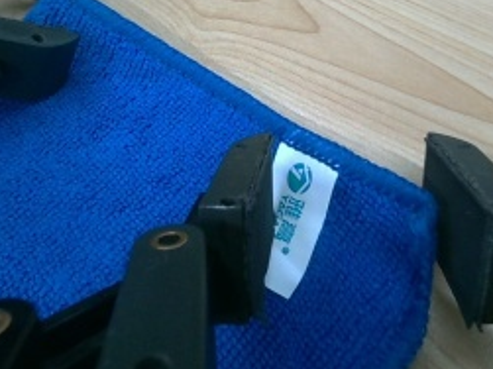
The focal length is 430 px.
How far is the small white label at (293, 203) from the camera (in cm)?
9.0
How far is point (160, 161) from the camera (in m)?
0.102
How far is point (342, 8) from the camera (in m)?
0.143
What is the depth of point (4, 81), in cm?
10.0
